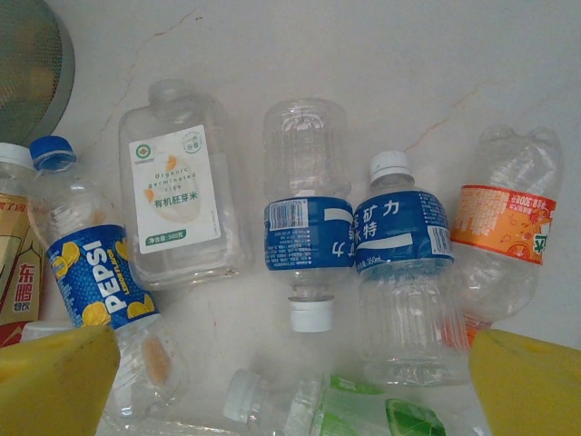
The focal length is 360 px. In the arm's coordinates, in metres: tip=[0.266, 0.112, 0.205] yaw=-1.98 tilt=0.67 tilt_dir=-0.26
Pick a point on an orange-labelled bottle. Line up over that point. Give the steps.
Orange-labelled bottle: pixel (504, 222)
Going straight down, the gripper lands at: (318, 311)
Error right in the picture ≈ 0.118 m
Error up in the picture ≈ 0.057 m
Picture right, in the arm's axes = (cos(yaw), sin(yaw)) = (cos(-1.98), sin(-1.98)) = (-0.398, -0.917)
Picture up, in the arm's axes = (-sin(yaw), cos(yaw)) = (0.917, -0.398)
Move = error right × picture right + error up × picture up = 0.118 × (-0.398, -0.917) + 0.057 × (0.917, -0.398) = (0.005, -0.131) m
Target = tip + move = (0.266, 0.112) + (0.005, -0.131) = (0.271, -0.019) m
Length of the move = √(0.005² + (-0.131)²) = 0.131 m
Already lined up (within 0.02 m)? 0.131 ≥ 0.02, so no
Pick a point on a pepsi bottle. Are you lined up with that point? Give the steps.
Pepsi bottle: pixel (91, 282)
Going straight down, the gripper lands at: (318, 311)
Error right in the picture ≈ -0.157 m
Error up in the picture ≈ 0.018 m
Picture right, in the arm's axes = (cos(yaw), sin(yaw)) = (cos(-1.98), sin(-1.98)) = (-0.398, -0.917)
Picture up, in the arm's axes = (-sin(yaw), cos(yaw)) = (0.917, -0.398)
Move = error right × picture right + error up × picture up = -0.157 × (-0.398, -0.917) + 0.018 × (0.917, -0.398) = (0.079, 0.137) m
Target = tip + move = (0.266, 0.112) + (0.079, 0.137) = (0.345, 0.249) m
Length of the move = √(0.079² + 0.137²) = 0.158 m
Lined up (within 0.02 m)? 0.158 ≥ 0.02, so no
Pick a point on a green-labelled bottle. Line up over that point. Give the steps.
Green-labelled bottle: pixel (359, 421)
Going straight down, the gripper lands at: (318, 311)
Error right in the picture ≈ 0.024 m
Error up in the picture ≈ -0.063 m
Picture right, in the arm's axes = (cos(yaw), sin(yaw)) = (cos(-1.98), sin(-1.98)) = (-0.398, -0.917)
Picture up, in the arm's axes = (-sin(yaw), cos(yaw)) = (0.917, -0.398)
Move = error right × picture right + error up × picture up = 0.024 × (-0.398, -0.917) + (-0.063) × (0.917, -0.398) = (-0.067, 0.003) m
Target = tip + move = (0.266, 0.112) + (-0.067, 0.003) = (0.199, 0.115) m
Length of the move = √((-0.067)² + 0.003²) = 0.067 m
Already lined up (within 0.02 m)? 0.067 ≥ 0.02, so no
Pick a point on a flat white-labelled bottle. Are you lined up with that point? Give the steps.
Flat white-labelled bottle: pixel (177, 190)
Going straight down, the gripper lands at: (318, 311)
Error right in the picture ≈ -0.101 m
Error up in the picture ≈ 0.084 m
Picture right, in the arm's axes = (cos(yaw), sin(yaw)) = (cos(-1.98), sin(-1.98)) = (-0.398, -0.917)
Picture up, in the arm's axes = (-sin(yaw), cos(yaw)) = (0.917, -0.398)
Move = error right × picture right + error up × picture up = -0.101 × (-0.398, -0.917) + 0.084 × (0.917, -0.398) = (0.117, 0.059) m
Target = tip + move = (0.266, 0.112) + (0.117, 0.059) = (0.383, 0.171) m
Length of the move = √(0.117² + 0.059²) = 0.131 m
Lined up (within 0.02 m)? 0.131 ≥ 0.02, so no
